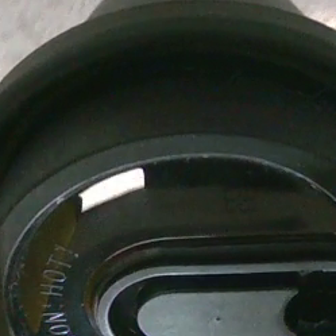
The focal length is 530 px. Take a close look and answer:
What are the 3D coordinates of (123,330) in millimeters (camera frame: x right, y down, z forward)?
(-7, 26, 86)

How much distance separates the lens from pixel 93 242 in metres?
0.079

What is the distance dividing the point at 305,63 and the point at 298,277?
32 mm

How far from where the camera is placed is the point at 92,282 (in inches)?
3.18

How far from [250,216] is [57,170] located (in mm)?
27

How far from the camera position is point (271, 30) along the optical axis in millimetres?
69

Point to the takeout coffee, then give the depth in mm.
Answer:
[197,161], 72 mm

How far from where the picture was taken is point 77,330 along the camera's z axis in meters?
0.088

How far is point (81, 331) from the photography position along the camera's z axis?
8.9 cm

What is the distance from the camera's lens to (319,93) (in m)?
0.074

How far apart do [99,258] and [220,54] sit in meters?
0.035

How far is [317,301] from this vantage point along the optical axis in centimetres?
8.1

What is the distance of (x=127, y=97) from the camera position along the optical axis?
2.80 inches

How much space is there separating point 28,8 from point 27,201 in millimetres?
129

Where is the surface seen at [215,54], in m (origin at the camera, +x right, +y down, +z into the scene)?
(0.007, -0.016, 0.072)
